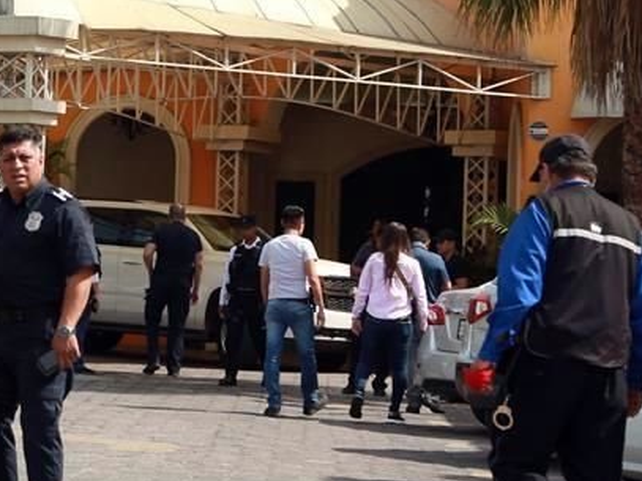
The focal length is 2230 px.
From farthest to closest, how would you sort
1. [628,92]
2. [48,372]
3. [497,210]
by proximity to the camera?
[497,210] → [628,92] → [48,372]

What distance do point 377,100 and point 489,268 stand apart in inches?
114

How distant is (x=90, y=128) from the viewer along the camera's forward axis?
3542 cm

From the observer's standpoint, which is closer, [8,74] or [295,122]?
[8,74]

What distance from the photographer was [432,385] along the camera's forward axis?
16.3 m

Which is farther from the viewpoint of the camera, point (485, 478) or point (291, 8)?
point (291, 8)

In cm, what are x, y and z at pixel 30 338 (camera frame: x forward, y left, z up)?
(912, 119, -40)

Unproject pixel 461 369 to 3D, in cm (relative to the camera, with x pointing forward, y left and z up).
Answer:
(1464, -92, -85)

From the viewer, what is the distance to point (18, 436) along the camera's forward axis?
1497 centimetres

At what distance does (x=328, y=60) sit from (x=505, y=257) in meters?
20.6

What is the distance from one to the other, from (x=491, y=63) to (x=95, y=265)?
1980cm

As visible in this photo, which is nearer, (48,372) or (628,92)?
(48,372)

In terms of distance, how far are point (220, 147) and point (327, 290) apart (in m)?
8.78

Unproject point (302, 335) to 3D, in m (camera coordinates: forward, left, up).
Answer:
(18.50, 0.16, -0.79)

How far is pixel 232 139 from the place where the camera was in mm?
32559

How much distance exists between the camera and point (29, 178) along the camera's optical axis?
923 cm

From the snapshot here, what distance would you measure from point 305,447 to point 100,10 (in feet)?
36.4

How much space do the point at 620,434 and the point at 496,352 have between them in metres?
0.54

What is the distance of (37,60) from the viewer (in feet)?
76.4

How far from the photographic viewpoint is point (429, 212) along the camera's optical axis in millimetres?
35021

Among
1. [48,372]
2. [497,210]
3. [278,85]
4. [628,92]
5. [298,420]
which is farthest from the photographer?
[278,85]

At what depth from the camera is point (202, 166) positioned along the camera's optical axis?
33228 mm

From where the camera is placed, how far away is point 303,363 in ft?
60.6
